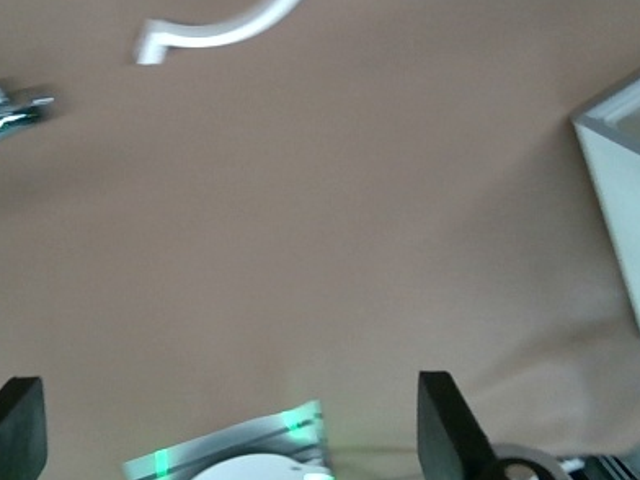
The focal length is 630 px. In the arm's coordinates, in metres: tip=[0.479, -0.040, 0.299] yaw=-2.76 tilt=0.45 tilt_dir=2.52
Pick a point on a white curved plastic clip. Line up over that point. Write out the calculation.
White curved plastic clip: pixel (162, 35)
Going straight down, the gripper lands at: (142, 51)
Error right in the picture ≈ 0.014 m
Error up in the picture ≈ 0.010 m
Picture right, in the arm's axes = (cos(yaw), sin(yaw)) = (cos(-2.76), sin(-2.76)) = (-0.928, -0.372)
Picture up, in the arm's axes = (-sin(yaw), cos(yaw)) = (0.372, -0.928)
Move = error right × picture right + error up × picture up = 0.014 × (-0.928, -0.372) + 0.010 × (0.372, -0.928) = (-0.009, -0.014) m
New position = tip + move = (0.479, -0.040) + (-0.009, -0.014) = (0.470, -0.054) m
Length of the move = √((-0.009)² + (-0.014)²) = 0.017 m
Already lined up (within 0.02 m)? 0.017 < 0.02, so yes
